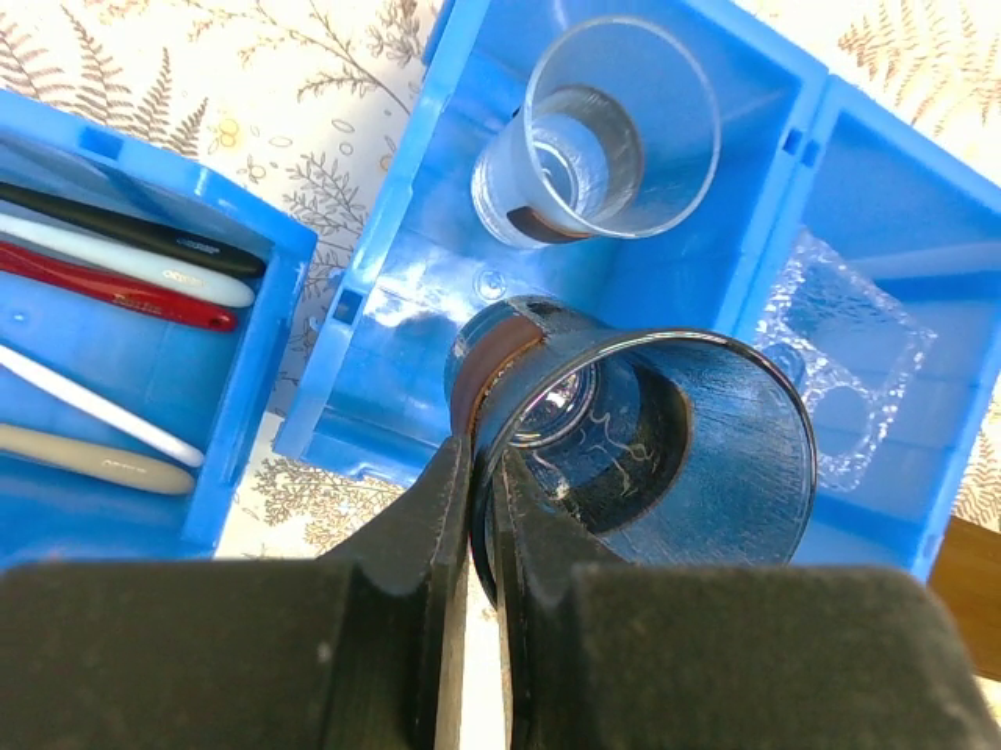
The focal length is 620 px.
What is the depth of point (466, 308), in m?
0.332
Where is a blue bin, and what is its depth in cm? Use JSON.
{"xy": [199, 383], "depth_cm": 29.7}
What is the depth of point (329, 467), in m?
0.265
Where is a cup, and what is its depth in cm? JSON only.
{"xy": [606, 152], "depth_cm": 29.7}
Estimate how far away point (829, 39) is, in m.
0.387
